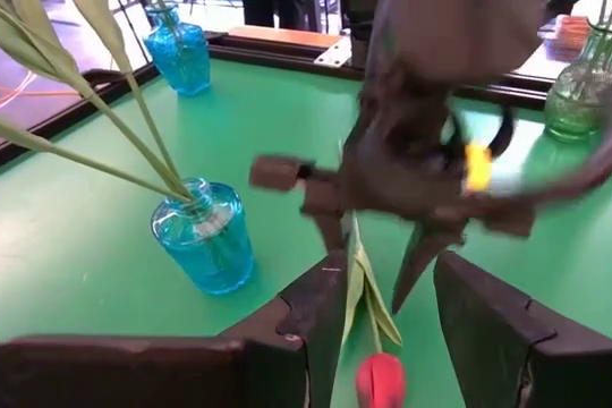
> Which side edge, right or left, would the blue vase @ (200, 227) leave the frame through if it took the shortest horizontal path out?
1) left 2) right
1
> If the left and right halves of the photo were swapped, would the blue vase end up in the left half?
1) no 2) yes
1
